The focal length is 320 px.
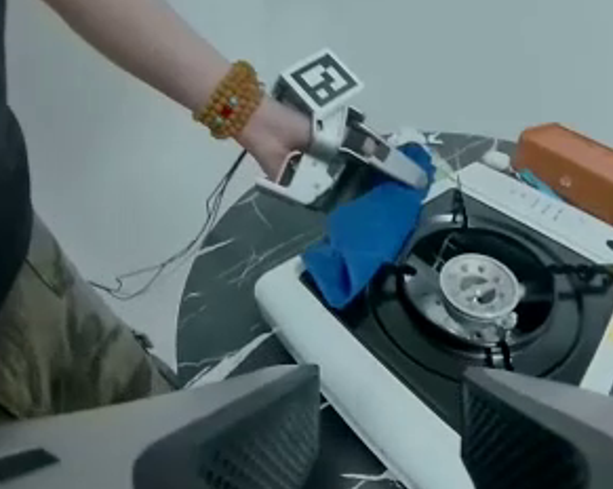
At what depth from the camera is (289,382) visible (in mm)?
101

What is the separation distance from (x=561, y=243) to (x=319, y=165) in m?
0.260

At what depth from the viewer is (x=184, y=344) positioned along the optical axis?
1.105ft

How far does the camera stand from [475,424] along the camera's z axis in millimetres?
92

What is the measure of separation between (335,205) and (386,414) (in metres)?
0.226

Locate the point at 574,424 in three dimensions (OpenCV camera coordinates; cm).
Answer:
(5.9, 4.5, 5.3)

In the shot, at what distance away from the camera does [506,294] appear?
0.222 meters

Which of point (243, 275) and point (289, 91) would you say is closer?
point (289, 91)

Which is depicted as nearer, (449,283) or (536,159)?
(449,283)

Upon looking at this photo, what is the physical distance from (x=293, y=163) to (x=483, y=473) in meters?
0.295

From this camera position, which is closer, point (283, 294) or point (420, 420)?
point (420, 420)

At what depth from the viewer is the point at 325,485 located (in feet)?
0.720

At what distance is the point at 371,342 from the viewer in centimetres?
22.7

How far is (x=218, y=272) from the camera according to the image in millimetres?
412

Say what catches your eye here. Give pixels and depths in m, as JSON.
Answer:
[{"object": "stove", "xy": [485, 298], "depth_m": 0.226}, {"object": "orange box", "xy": [584, 171], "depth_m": 0.376}]

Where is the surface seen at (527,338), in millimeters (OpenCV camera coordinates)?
(159, 74, 195)

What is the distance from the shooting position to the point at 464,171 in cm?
36.4

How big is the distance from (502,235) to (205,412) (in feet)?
0.944
